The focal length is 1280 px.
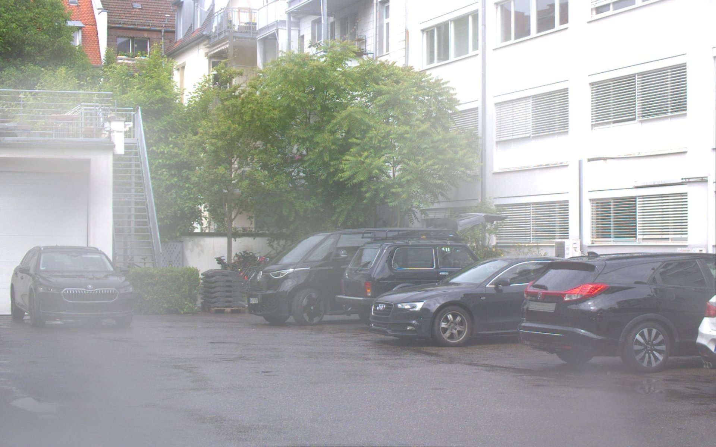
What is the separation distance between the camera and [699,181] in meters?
30.0

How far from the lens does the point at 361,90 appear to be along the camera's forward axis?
38.9 meters

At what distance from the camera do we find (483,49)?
40.8 metres

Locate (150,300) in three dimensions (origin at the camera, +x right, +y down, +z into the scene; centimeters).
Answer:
(-449, 177, 2801)

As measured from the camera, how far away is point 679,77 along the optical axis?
30.8 metres

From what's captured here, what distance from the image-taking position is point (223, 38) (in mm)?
59681

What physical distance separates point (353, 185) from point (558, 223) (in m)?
6.27

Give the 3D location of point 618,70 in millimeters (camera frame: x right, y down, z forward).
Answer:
(6838, -3843, 33299)

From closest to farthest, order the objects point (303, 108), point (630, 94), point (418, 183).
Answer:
point (630, 94) → point (418, 183) → point (303, 108)

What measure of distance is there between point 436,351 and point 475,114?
2221 centimetres

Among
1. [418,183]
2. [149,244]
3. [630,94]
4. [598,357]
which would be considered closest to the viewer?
[598,357]

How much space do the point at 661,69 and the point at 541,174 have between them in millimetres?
6235

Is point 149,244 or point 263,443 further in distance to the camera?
point 149,244

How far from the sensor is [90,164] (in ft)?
99.3

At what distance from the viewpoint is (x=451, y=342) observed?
64.1 feet

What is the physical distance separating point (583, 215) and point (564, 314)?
19.8m

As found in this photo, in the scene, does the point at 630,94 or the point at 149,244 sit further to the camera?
the point at 149,244

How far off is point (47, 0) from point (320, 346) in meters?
46.6

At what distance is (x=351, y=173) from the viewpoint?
3715 centimetres

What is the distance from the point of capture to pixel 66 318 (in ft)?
75.1

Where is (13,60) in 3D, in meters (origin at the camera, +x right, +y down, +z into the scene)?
(-15.70, -7.21, 58.67)

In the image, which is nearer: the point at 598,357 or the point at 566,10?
the point at 598,357

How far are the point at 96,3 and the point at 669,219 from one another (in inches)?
2004
